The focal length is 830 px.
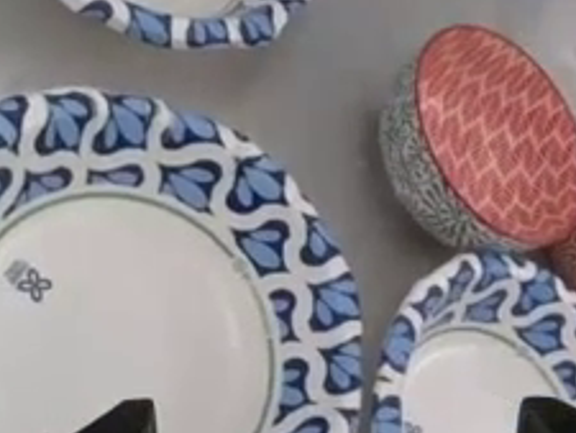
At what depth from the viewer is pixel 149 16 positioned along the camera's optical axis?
0.343 meters

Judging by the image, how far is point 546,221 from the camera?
424mm

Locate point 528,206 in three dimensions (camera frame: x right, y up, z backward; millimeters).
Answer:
(120, 4, -420)

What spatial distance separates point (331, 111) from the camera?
1.466 ft

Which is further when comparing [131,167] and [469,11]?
[469,11]

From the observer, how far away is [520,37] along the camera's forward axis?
57.7cm

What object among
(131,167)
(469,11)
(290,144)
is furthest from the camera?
(469,11)

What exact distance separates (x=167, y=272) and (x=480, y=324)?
0.580ft

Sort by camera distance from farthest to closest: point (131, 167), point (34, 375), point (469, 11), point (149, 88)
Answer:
point (469, 11)
point (149, 88)
point (131, 167)
point (34, 375)

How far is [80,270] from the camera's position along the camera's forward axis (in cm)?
32.7

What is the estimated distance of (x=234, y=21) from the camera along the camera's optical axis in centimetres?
37.0

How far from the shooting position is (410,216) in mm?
449

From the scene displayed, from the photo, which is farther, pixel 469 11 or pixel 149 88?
pixel 469 11

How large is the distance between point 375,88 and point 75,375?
24.5 centimetres

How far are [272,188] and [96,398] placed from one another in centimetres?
11.1

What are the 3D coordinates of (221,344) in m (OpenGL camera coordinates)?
(-0.029, -0.055, -0.348)

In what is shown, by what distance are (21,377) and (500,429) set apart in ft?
0.808

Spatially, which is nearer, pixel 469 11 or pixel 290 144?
pixel 290 144

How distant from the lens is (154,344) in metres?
0.333

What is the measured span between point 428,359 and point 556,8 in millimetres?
325

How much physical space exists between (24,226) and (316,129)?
0.172m

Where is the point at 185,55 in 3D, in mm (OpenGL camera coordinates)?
(-50, 77, -405)

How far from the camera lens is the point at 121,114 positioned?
0.319 meters
